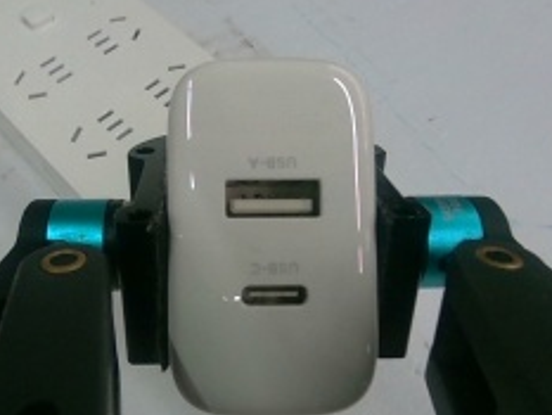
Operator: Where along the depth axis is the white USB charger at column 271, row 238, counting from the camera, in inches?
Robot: 3.7
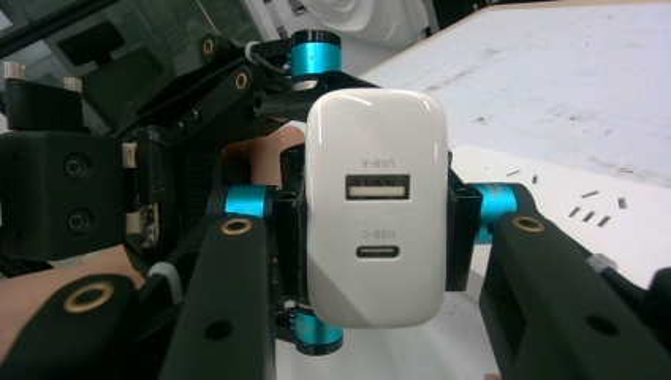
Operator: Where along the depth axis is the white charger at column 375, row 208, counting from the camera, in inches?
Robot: 3.4
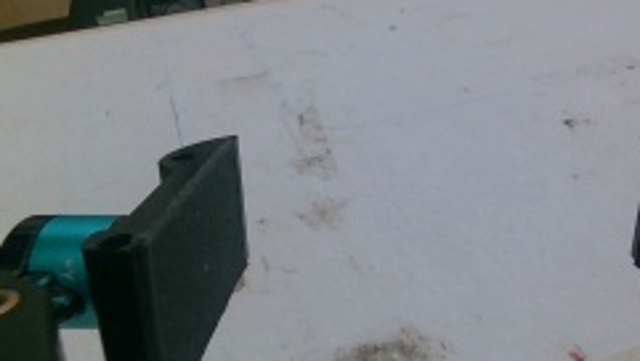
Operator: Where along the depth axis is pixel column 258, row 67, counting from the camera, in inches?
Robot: 13.3
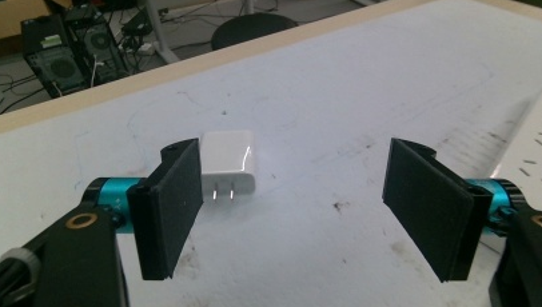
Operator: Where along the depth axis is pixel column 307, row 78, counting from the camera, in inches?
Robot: 13.8
